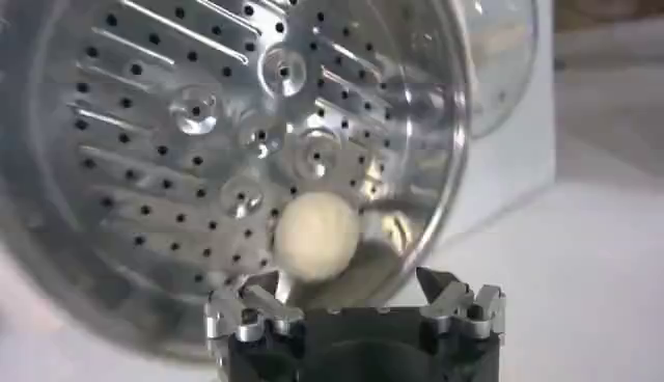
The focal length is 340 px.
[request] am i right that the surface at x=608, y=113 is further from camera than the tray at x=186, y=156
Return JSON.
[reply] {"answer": true}
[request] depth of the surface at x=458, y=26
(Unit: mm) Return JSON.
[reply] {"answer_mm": 240}
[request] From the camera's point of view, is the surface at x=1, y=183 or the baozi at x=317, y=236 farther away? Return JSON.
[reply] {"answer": "baozi at x=317, y=236"}
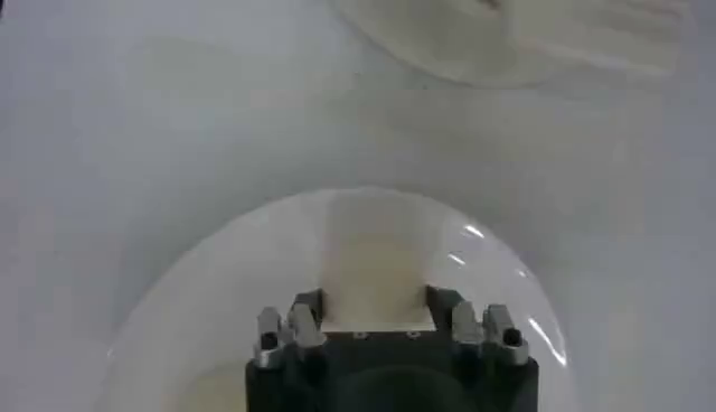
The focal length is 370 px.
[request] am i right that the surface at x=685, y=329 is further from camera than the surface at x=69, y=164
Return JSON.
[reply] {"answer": true}
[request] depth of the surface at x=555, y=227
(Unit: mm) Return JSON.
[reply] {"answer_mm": 292}
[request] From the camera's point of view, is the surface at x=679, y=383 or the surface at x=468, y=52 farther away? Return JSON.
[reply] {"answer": "surface at x=679, y=383"}
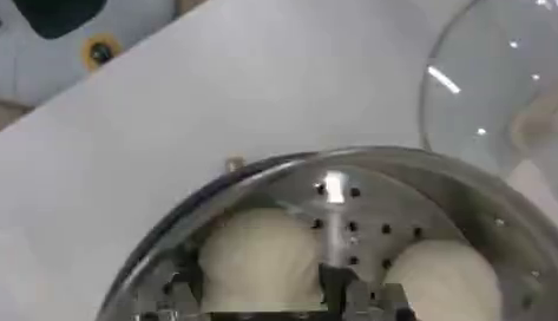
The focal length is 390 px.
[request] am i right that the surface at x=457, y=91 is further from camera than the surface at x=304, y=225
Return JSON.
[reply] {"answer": true}
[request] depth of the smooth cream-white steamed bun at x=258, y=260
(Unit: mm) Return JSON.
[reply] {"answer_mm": 197}
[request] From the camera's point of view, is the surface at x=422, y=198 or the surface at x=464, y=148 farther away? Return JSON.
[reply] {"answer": "surface at x=464, y=148"}
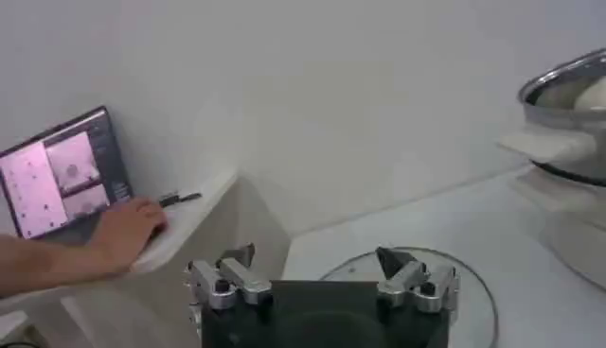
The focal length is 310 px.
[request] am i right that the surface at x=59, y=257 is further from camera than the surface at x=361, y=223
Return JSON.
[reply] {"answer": false}
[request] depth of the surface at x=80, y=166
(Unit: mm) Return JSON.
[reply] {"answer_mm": 738}
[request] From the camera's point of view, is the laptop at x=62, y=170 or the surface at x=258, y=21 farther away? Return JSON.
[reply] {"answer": "laptop at x=62, y=170"}
